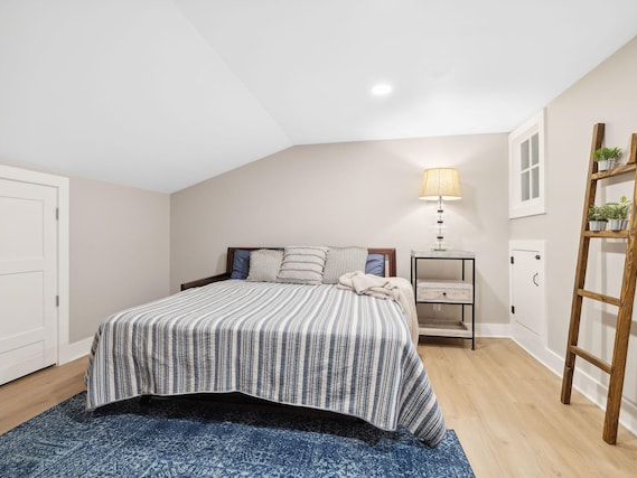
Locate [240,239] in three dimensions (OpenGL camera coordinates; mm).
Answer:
(-991, 0, -4158)

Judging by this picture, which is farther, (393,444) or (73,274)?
(73,274)

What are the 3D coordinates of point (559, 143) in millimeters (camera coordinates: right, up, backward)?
(1883, 746, -2643)

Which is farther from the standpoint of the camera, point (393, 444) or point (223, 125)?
point (223, 125)

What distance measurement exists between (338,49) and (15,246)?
8.88 ft

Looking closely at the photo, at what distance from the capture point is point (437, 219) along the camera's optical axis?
3.74 m

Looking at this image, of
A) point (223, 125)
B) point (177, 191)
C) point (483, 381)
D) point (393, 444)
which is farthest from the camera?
point (177, 191)

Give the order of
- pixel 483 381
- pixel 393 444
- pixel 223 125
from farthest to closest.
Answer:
1. pixel 223 125
2. pixel 483 381
3. pixel 393 444

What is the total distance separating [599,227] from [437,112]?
161 centimetres

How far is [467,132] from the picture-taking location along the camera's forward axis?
3622 mm

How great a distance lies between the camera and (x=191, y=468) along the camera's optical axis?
1.50 metres

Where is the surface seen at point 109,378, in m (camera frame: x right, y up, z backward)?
(-1.20, -0.80, -1.87)

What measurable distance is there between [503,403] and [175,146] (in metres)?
3.34

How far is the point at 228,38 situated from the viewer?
6.35 ft

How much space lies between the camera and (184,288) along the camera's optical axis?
10.5 feet

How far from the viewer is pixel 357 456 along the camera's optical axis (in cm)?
160

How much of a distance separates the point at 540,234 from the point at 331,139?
2.27 m

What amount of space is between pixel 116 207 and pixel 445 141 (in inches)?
141

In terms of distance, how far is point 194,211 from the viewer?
4.25m

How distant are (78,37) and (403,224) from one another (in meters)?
3.19

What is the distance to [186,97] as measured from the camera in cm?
245

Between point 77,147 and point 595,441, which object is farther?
point 77,147

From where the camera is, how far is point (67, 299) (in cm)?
284
